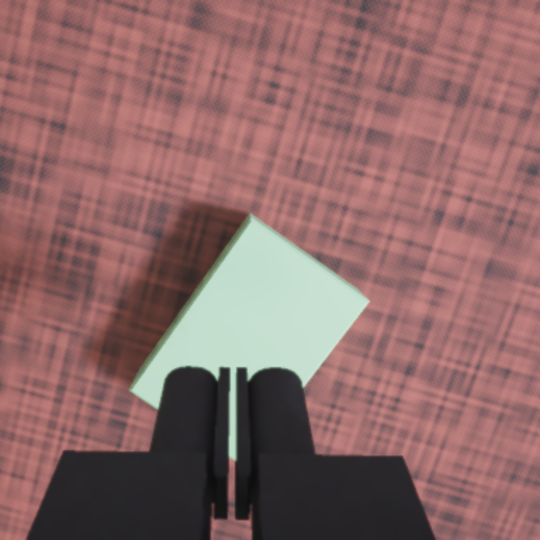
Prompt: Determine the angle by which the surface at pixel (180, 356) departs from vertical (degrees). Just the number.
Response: 90

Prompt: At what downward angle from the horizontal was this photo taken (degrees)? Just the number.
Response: 80

